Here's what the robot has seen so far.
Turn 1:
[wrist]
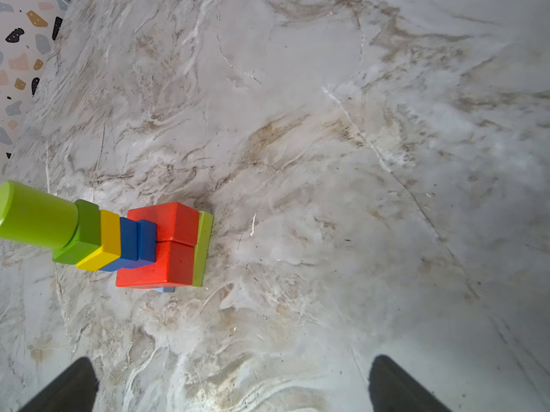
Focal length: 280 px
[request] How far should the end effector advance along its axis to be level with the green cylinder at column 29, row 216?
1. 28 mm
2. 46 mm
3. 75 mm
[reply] 3.
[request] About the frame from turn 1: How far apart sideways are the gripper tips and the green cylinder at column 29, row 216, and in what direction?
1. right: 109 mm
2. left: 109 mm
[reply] 2.
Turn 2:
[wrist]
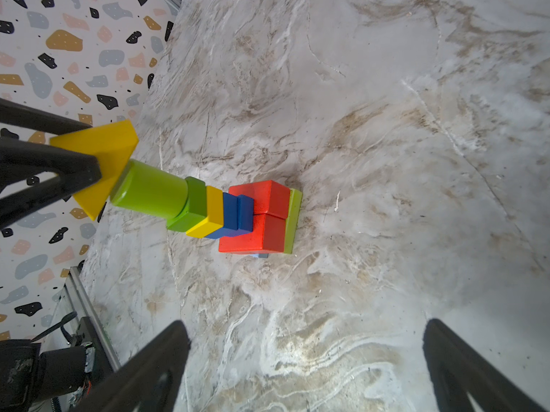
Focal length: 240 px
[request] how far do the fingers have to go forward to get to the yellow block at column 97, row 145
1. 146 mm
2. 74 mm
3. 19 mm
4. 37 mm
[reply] 2.
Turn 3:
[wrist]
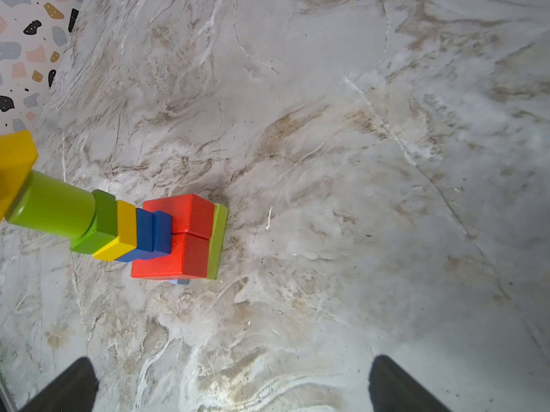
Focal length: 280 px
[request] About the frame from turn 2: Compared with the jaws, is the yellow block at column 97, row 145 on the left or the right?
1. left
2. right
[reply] 1.
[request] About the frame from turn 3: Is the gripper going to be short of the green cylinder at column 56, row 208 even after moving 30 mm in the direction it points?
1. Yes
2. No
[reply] 1.
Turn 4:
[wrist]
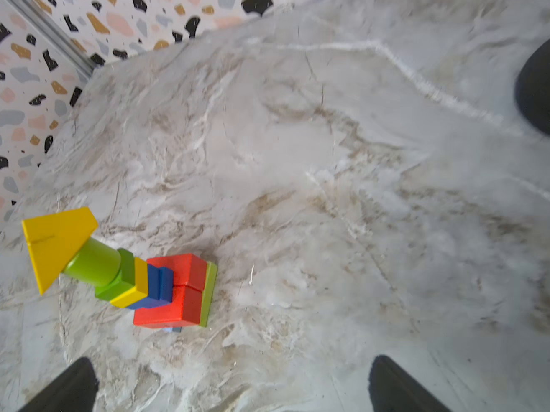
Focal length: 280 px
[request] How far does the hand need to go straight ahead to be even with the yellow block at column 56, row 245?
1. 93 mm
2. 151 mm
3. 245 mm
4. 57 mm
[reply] 1.
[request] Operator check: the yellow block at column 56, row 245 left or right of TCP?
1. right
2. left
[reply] 2.
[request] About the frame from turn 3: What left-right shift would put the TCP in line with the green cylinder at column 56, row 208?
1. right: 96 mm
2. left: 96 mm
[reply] 2.
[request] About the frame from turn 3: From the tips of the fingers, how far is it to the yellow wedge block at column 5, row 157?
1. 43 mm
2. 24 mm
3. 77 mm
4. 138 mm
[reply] 4.
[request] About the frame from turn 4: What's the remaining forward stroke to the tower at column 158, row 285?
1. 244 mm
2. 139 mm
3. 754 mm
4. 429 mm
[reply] 2.
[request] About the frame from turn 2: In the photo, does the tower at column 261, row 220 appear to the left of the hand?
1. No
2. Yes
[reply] 2.
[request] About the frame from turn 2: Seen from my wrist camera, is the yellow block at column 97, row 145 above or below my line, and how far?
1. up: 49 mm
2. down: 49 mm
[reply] 1.
